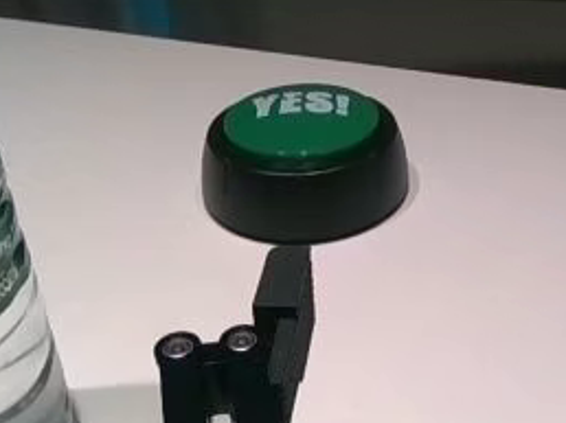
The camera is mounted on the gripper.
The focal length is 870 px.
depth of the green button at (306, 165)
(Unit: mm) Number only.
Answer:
332
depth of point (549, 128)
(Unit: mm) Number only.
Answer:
398
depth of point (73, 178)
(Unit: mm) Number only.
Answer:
408
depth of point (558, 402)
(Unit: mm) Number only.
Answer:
256
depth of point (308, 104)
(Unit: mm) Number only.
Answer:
361
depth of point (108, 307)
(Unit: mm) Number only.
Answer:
325
